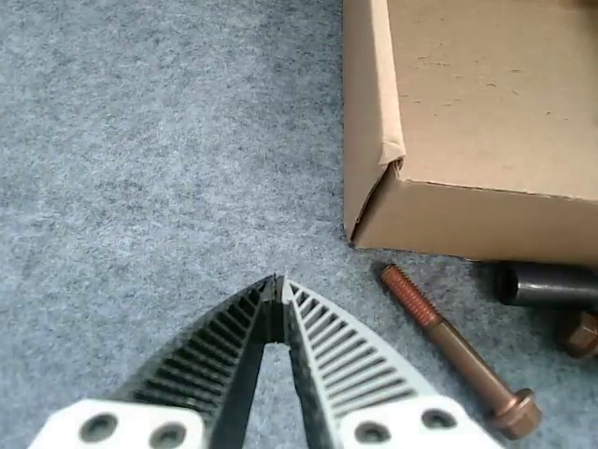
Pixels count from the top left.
(1) What is the distance between the camera and point [376, 59] (cm)? Tell me briefly.
Solution: From where the picture was taken, point [376, 59] is about 13.6 centimetres away.
(2) Estimate the distance that separates point [376, 59] and point [124, 432]. Use cm. Tell me briefly.
Solution: The actual distance between point [376, 59] and point [124, 432] is close to 12.2 centimetres.
(3) Next: point [75, 50] or point [124, 432], which is closer to the camera? Tell me briefly.
Solution: Comparing how far point [75, 50] and point [124, 432] are from the camera, the nearer is point [124, 432].
(4) Now determine: point [505, 236] or point [513, 114], which is farther from the camera? Tell me briefly.
Solution: As for point [505, 236] and point [513, 114], the farther away is point [513, 114].
(5) Report the depth value at point [13, 14]. Use cm. Tell me briefly.
Solution: The distance between the lens and point [13, 14] is 22.4 centimetres.
